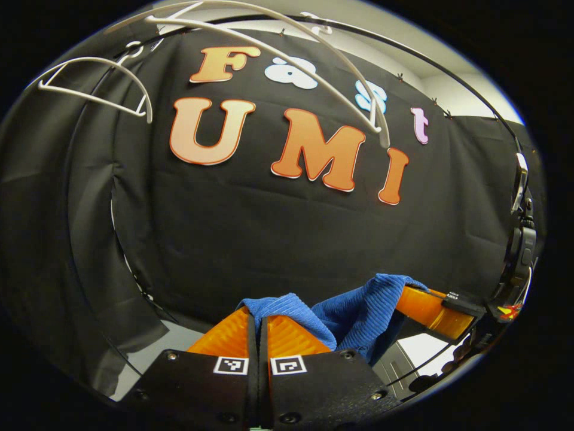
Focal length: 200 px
Query: Could you figure out which of pixel (x=195, y=140) and pixel (x=406, y=216) is farther away?
Result: pixel (x=406, y=216)
Query: Checking: how far is pixel (x=342, y=162) from my camera right now, in centimeters? Number only.
Result: 69.5
Query: How far from the camera would you say pixel (x=321, y=155) is, in centimeters? Number only.
Result: 68.0
Query: What's the camera depth reading for pixel (x=291, y=182), in centimeters? Number only.
Result: 68.5
Query: Pixel (x=322, y=188) is how far from the camera, in centimeters? Number only.
Result: 70.6
Query: Pixel (x=266, y=176) — depth, in centimeters? Number only.
Result: 66.7
